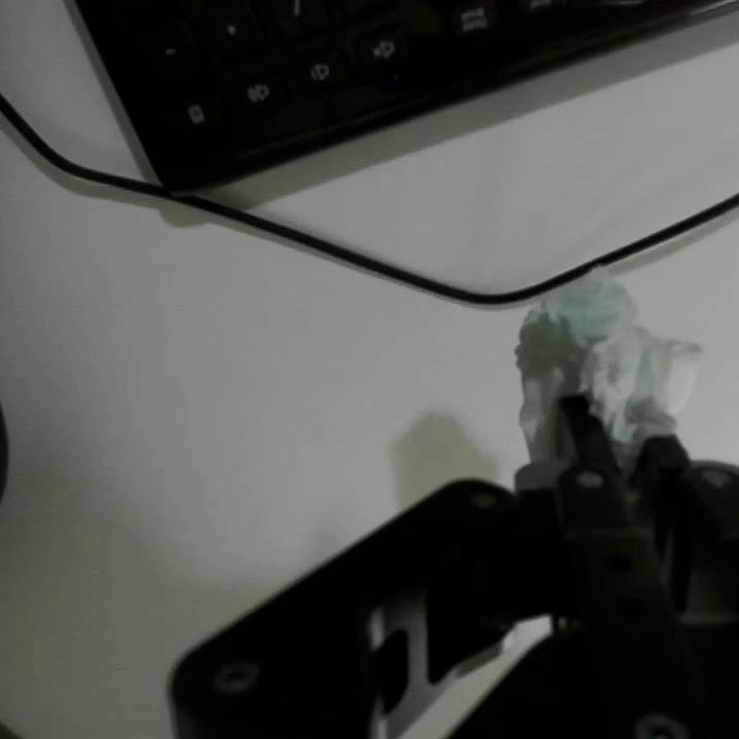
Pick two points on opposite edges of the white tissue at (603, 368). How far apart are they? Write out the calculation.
Physical size ≈ 4.1 cm
Edge pixels: (516, 358), (695, 379)
Apparent size = sqrt((695 - 516)^2 + (379 - 358)^2) = 180 px
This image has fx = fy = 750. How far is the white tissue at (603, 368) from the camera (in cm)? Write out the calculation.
Distance from the camera = focal length * physical size / apparent size = 750 * 4.1 / 180 = 17.1 cm
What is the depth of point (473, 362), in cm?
28.0
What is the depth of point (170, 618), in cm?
33.0
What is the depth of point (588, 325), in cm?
15.8
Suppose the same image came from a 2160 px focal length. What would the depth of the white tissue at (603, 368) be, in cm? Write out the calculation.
Distance from the camera = focal length * physical size / apparent size = 2160 * 4.1 / 180 = 49.2 cm
